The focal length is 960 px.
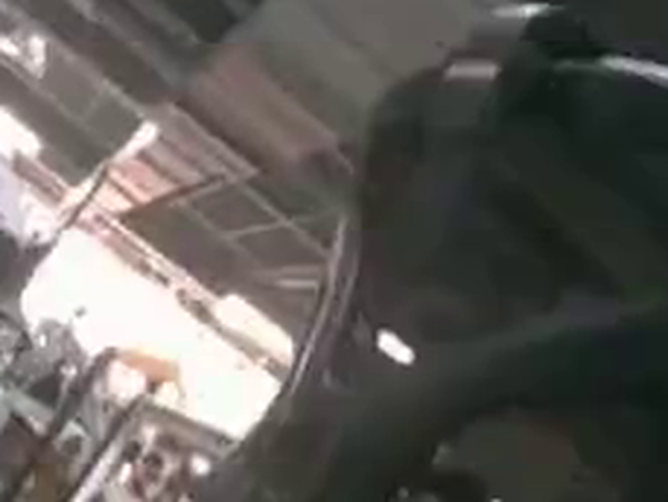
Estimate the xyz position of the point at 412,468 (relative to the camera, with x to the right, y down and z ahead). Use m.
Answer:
(0.060, 0.170, 0.753)

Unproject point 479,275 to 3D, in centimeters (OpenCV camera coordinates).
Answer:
(11.0, 2.2, 78.4)

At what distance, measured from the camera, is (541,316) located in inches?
29.08

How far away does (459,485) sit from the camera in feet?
2.59

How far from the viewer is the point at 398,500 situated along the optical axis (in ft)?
2.54

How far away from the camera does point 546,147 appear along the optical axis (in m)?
0.79

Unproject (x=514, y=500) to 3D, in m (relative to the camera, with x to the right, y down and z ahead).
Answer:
(0.141, 0.199, 0.776)

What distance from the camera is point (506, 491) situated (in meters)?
0.78

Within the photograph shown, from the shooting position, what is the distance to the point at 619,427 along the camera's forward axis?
74.9 centimetres

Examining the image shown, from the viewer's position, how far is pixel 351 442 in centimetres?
76.8

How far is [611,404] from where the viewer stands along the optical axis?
74.3 centimetres

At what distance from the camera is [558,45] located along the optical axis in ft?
2.65
